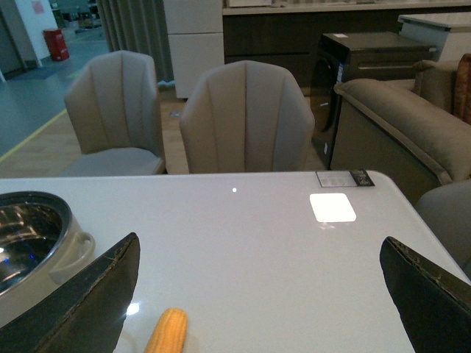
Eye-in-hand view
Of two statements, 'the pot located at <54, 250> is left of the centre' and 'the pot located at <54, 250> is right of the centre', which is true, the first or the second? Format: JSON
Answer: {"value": "the first"}
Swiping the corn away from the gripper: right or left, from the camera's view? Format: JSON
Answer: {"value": "left"}
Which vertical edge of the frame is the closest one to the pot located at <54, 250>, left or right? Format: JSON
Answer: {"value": "left"}
